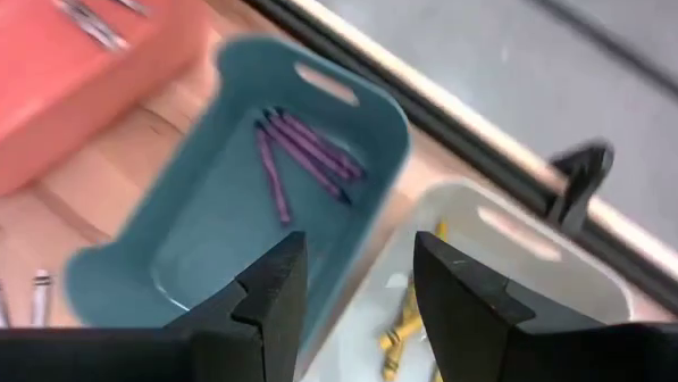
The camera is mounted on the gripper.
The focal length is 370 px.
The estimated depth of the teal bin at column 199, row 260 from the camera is 280 mm.
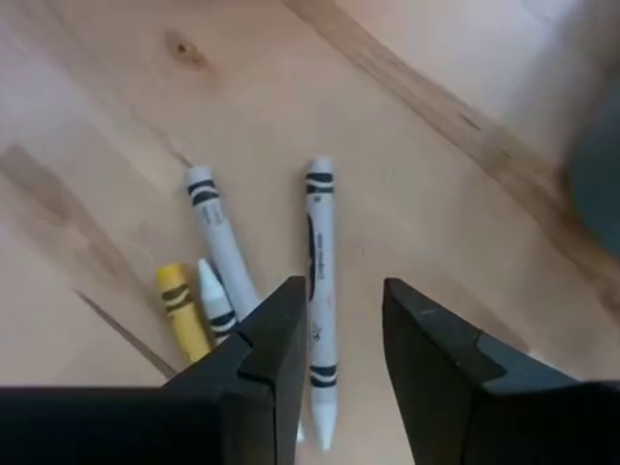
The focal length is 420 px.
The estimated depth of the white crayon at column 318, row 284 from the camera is 132 mm.
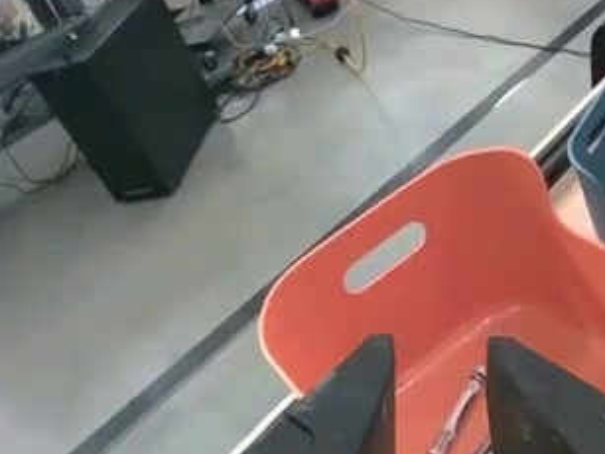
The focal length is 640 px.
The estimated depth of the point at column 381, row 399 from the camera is 78 mm.
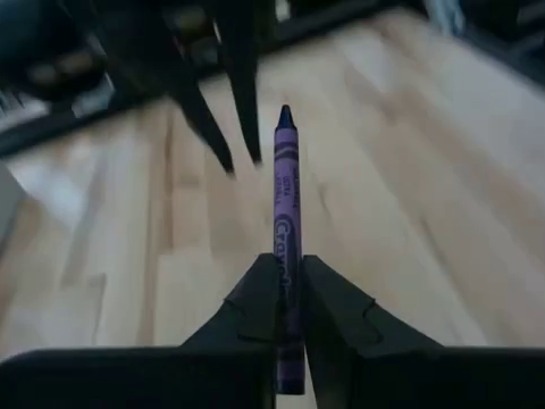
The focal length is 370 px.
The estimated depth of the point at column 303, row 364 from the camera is 91 mm.
